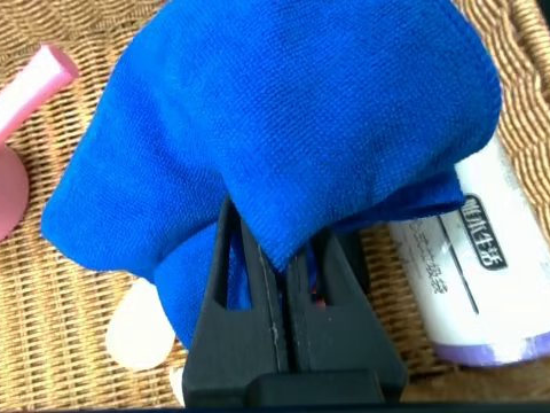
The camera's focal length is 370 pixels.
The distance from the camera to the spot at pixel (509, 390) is 18.5 centimeters.
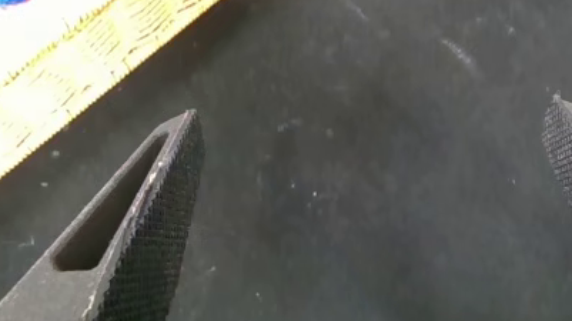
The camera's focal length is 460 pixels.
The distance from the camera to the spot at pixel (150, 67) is 27.5 centimeters.
